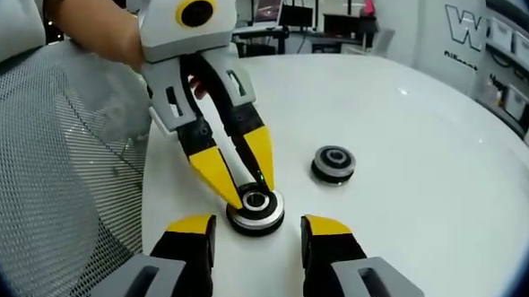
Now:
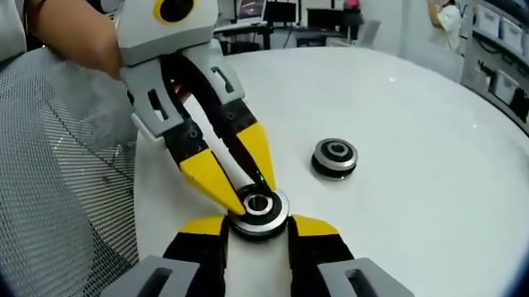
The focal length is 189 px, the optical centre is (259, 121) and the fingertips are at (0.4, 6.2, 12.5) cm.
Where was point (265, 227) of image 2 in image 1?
[261, 222]
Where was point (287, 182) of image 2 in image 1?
[285, 183]
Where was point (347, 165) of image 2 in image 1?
[344, 172]
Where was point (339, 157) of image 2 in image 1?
[337, 164]
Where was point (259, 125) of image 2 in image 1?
[265, 128]
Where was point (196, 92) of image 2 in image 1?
[211, 92]
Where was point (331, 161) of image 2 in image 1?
[329, 167]
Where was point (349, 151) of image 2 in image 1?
[347, 158]
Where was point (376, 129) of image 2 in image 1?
[378, 139]
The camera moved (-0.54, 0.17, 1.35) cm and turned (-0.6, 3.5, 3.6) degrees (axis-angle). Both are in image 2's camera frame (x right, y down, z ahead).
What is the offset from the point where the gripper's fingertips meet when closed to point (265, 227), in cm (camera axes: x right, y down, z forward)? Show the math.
In image 1: (261, 222)
Lens distortion: too large to triangulate
Depth by eye ~ 10.4 cm
Right of the camera ~ 0.4 cm
Down from the camera ~ 6.5 cm
From the fingertips = (right, down, depth) - fingertips = (0.4, 6.5, 10.4) - (0.4, 6.2, 12.5) = (0.0, 0.3, -2.1) cm
Would the fingertips close on that exact spot? yes
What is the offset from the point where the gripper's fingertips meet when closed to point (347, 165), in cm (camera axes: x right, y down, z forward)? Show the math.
In image 1: (344, 172)
Lens distortion: small
Without the rotation = (344, 172) rotated by (0.6, -3.5, -3.6) degrees = (333, 164)
Shift in x = 333 - 347 = -14 px
Pixels from centre = 333 - 259 = 74 px
Depth = (focal length * move right - pixels from centre * move ahead) / shift = (189 * (-0.54) - 74 * 1.35) / (-14) = (-102.06 - 99.9) / (-14) = -201.96 / (-14) = 14.4 cm
Right of the camera ~ 7.4 cm
Down from the camera ~ 3.7 cm
From the fingertips = (right, down, depth) - fingertips = (7.4, 3.7, 14.4) - (0.4, 6.2, 12.5) = (7.0, -2.5, 1.9) cm
Would the fingertips close on that exact spot? no
